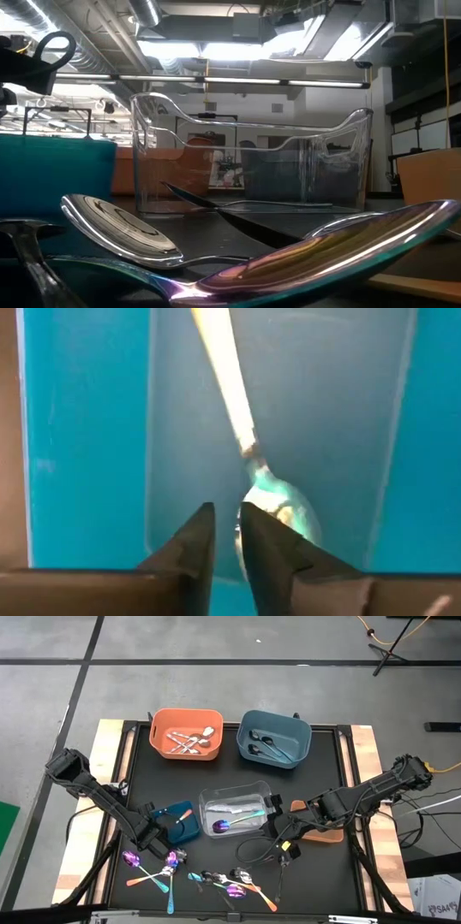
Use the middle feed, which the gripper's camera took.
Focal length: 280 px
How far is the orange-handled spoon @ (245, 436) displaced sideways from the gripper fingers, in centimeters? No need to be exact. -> right: 1
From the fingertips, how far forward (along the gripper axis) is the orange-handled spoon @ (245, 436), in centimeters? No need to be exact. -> 3
